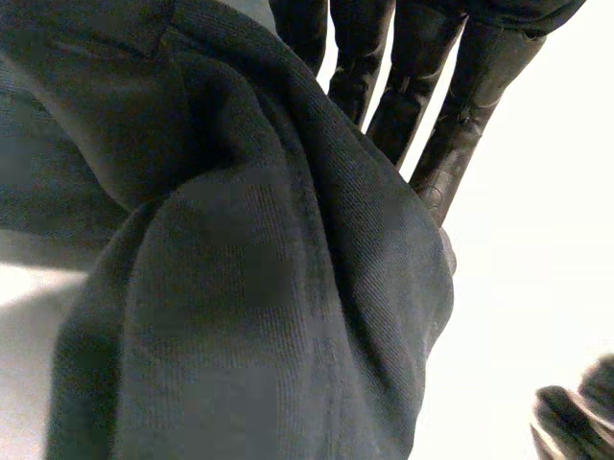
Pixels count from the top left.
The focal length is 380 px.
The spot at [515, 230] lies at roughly 0.54 meters from the camera.
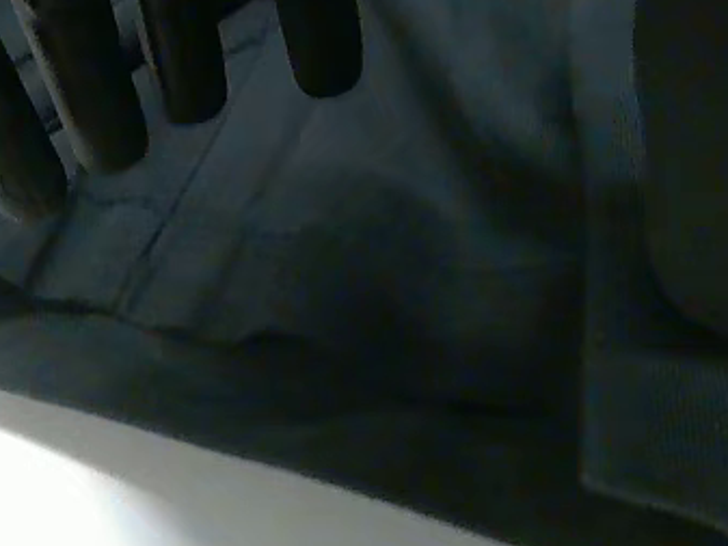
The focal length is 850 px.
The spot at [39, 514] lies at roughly 0.35 meters from the camera.
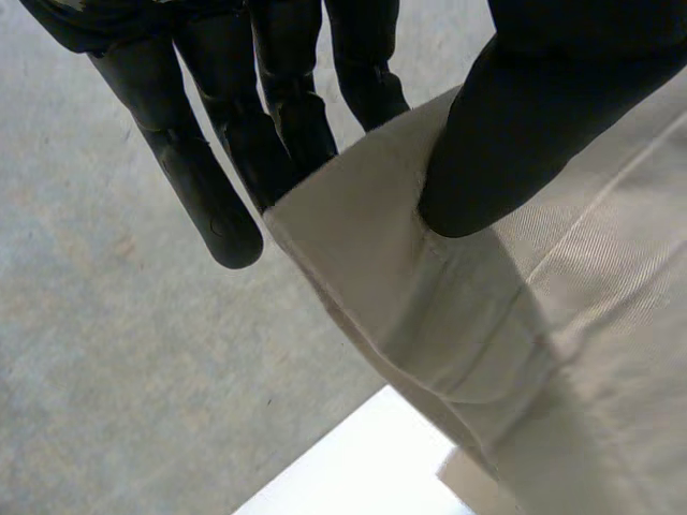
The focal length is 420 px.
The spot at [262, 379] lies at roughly 0.65 meters from the camera.
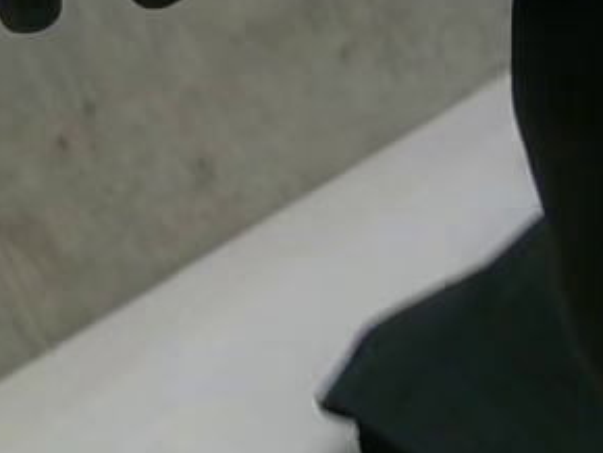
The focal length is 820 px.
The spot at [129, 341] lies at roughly 0.61 meters from the camera.
